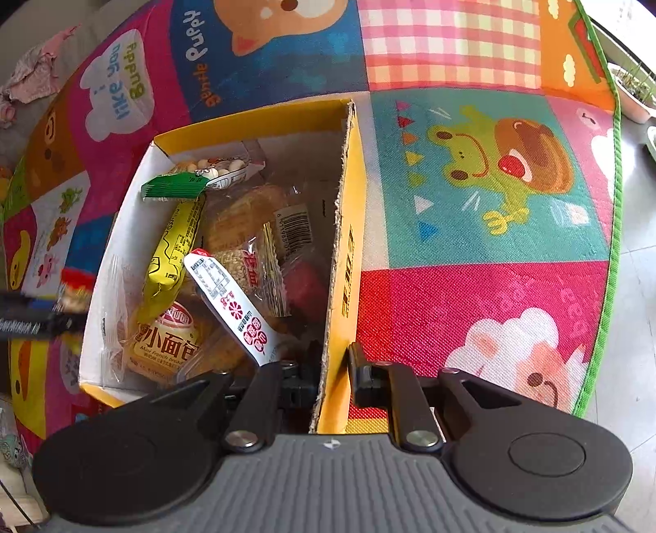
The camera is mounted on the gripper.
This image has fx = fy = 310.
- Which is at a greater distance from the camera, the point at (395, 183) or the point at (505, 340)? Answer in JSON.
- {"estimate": "point at (395, 183)"}
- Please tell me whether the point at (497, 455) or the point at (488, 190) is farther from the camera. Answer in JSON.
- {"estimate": "point at (488, 190)"}
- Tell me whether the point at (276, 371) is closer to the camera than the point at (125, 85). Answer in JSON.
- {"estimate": true}
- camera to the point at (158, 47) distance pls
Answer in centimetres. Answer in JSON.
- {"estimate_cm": 22.7}
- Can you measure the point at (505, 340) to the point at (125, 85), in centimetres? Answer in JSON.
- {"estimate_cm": 45.7}
